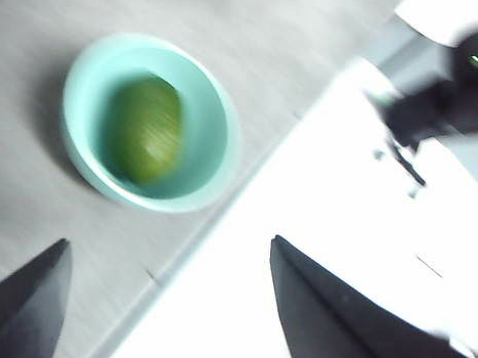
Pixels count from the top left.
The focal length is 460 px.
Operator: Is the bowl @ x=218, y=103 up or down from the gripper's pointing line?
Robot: Down
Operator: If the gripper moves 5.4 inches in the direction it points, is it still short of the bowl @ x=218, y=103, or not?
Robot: Yes
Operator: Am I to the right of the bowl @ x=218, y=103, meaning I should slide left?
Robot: No
